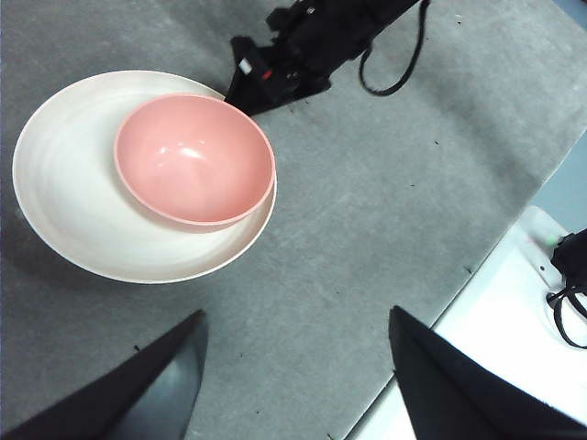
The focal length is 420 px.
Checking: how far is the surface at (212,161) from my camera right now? 36.7 cm.
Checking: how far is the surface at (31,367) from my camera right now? 27.5 cm.
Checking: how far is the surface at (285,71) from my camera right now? 35.7 cm.
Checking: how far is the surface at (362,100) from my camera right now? 49.3 cm.
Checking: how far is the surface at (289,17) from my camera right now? 34.1 cm.
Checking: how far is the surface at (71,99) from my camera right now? 32.1 cm.
